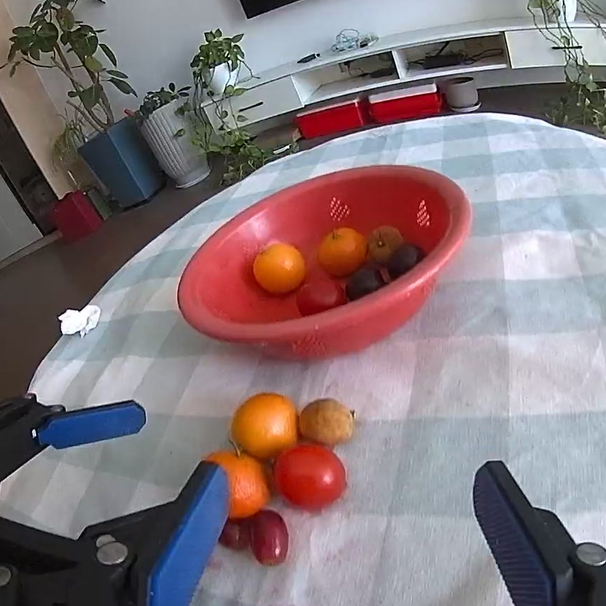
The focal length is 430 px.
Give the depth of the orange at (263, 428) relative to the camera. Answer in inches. ~8.4in
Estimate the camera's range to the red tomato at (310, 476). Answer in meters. ~0.193m
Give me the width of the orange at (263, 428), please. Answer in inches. ~1.4in
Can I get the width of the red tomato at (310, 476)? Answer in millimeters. ~32mm
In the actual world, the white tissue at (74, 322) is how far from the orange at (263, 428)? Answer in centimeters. ~31.3cm
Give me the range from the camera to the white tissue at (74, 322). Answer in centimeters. ~39.2cm
